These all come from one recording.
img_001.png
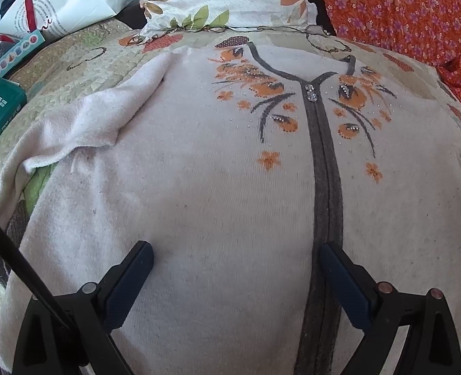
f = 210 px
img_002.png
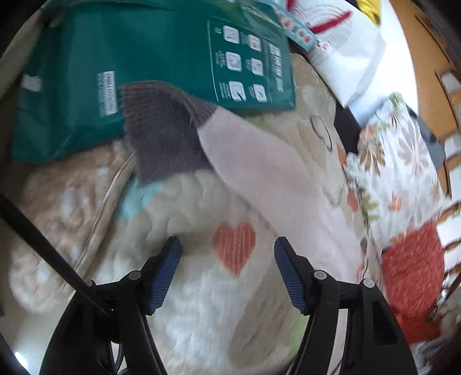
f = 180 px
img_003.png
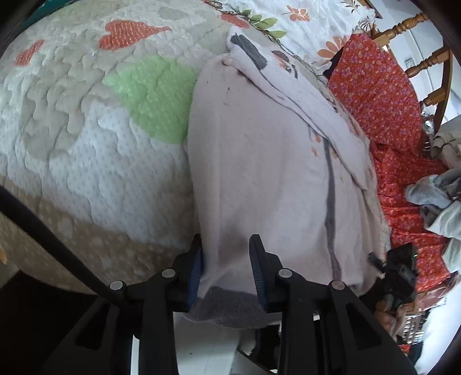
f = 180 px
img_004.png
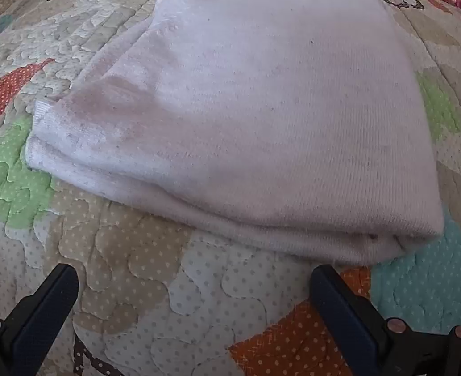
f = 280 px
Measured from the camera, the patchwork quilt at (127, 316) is 0.110 meters away.
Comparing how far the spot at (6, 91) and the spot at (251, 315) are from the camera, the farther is the spot at (6, 91).
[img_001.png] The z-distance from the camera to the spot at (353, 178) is 0.137 meters.
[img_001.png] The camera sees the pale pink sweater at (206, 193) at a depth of 0.135 meters.
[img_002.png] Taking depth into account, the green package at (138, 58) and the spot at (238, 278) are 0.183 meters apart.
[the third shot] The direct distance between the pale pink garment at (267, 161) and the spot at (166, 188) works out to 0.096 meters.
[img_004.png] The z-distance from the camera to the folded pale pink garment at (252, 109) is 0.130 meters.
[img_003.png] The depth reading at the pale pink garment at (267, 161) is 0.161 meters.
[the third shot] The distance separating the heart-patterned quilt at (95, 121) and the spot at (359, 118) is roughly 0.919 meters.
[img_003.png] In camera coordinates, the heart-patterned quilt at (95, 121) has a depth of 0.086 meters.
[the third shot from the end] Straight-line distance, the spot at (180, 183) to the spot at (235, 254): 0.070 meters.
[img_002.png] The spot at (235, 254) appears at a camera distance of 0.136 meters.
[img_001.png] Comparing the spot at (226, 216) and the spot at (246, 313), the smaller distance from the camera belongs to the spot at (246, 313).
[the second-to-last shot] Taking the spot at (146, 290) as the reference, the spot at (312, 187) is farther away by 0.137 meters.
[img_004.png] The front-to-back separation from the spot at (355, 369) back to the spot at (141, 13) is 0.193 meters.
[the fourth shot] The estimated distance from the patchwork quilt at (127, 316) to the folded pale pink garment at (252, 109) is 0.115 meters.
